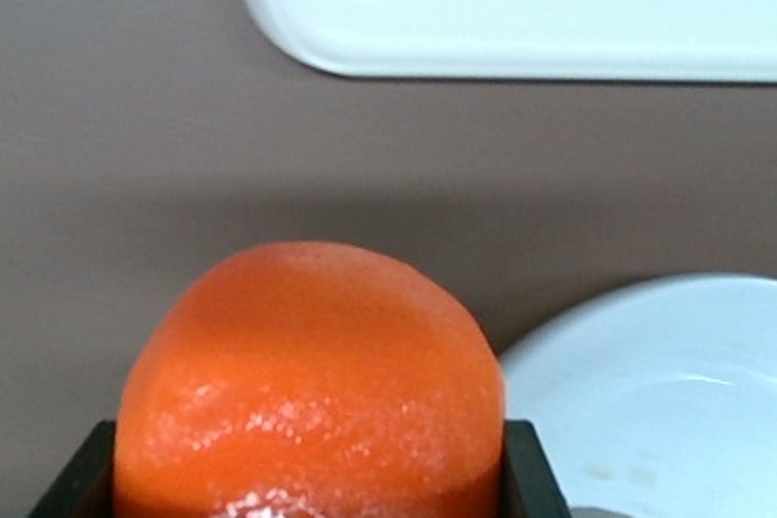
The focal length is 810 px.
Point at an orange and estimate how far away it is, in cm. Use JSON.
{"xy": [308, 422], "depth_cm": 12.1}
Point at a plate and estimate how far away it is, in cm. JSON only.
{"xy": [719, 409], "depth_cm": 31.3}
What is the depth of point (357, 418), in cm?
12.2
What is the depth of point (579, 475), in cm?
30.9
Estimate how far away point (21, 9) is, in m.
0.269
